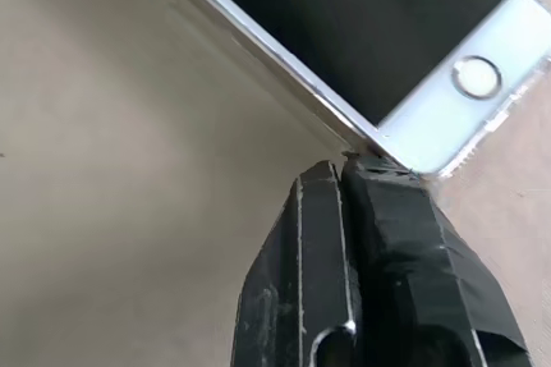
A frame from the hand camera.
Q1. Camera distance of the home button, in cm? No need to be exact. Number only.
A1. 10

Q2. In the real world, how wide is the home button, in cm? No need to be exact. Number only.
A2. 1

